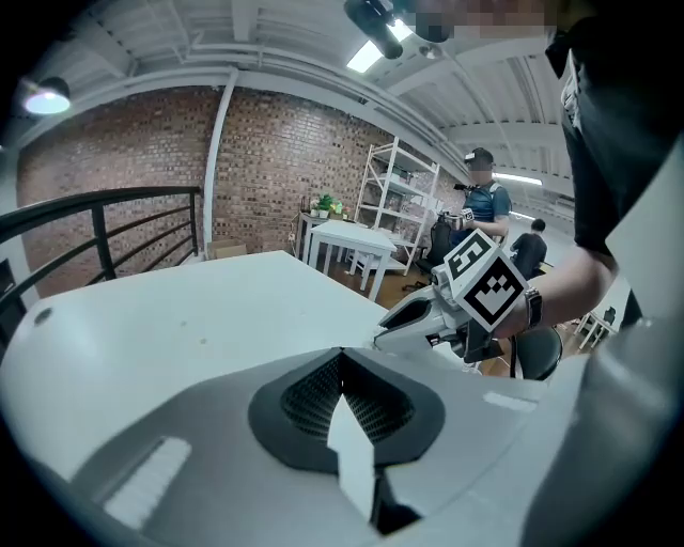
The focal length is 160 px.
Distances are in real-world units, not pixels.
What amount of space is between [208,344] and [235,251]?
1.856 meters

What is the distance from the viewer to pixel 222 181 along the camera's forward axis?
1.544 metres

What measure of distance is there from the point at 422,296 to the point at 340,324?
143 mm

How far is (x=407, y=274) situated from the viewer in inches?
107.34

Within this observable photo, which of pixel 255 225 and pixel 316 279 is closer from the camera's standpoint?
pixel 316 279

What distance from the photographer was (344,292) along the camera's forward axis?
37.2 cm

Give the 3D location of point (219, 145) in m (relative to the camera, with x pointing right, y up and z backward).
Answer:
(-1.465, 1.502, -1.337)

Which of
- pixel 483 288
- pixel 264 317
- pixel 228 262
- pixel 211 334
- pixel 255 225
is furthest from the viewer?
pixel 255 225

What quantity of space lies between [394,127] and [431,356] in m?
3.170

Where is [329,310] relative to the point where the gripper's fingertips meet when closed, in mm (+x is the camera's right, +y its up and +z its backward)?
(-33, -20, -190)

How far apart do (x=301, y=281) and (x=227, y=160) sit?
2.171 m

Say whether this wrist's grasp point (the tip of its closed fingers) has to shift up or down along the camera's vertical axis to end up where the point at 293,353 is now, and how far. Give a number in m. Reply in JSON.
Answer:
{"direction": "down", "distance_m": 0.056}

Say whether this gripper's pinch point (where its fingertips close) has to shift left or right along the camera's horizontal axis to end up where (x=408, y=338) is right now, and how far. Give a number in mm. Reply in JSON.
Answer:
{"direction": "right", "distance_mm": 69}

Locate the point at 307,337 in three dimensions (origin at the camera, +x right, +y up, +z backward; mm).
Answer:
(-54, -98, -229)

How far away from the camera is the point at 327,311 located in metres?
0.296

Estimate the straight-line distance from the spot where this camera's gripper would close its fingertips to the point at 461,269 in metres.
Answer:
0.126

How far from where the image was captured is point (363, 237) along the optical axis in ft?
3.540

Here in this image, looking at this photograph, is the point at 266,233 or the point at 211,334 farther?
the point at 266,233

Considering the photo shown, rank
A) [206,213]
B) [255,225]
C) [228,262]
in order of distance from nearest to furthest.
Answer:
[228,262]
[206,213]
[255,225]

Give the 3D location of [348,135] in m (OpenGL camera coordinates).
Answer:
(0.084, 1.956, -1.896)

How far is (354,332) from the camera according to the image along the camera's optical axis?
0.258 metres

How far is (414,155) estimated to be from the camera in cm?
242.5

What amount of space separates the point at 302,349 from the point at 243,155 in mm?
2314

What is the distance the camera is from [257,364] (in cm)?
16.8

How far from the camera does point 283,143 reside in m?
1.649

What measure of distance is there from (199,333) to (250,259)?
0.281 m

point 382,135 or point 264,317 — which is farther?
point 382,135
